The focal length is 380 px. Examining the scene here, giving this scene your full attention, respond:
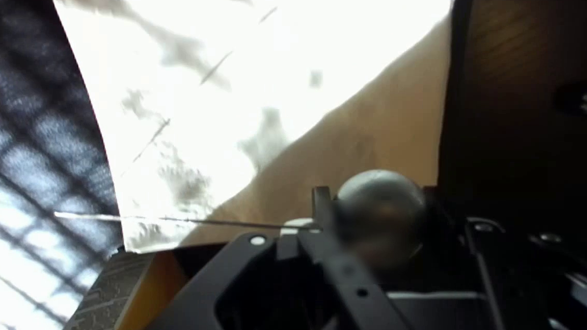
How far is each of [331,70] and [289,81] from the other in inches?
0.78

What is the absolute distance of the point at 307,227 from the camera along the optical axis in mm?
127

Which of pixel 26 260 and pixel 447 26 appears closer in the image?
pixel 447 26

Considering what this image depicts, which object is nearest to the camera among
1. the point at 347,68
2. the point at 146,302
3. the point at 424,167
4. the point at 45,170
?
the point at 347,68

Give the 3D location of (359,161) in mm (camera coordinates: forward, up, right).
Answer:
(194, 2, 34)

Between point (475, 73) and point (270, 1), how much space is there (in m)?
0.165

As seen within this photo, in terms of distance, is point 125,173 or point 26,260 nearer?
point 125,173

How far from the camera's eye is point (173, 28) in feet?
0.546

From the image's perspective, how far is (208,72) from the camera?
0.175 metres

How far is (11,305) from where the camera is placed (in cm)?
34.3

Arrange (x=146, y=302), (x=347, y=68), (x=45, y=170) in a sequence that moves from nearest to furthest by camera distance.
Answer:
(x=347, y=68) → (x=146, y=302) → (x=45, y=170)

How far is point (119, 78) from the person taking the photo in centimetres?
17.4

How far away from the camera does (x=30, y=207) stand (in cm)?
30.5

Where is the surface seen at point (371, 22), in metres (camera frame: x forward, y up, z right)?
(0.168, 0.063, 0.035)

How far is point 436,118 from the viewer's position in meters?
0.185

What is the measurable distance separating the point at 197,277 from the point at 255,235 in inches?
0.95

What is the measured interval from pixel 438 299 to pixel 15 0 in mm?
291

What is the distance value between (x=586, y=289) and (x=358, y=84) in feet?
0.383

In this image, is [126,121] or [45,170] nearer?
[126,121]

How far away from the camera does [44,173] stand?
29.3 cm

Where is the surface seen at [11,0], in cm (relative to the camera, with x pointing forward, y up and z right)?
(24.5, 10.2, -17.5)

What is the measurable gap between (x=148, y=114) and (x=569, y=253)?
173mm

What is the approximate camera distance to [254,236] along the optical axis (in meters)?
0.119
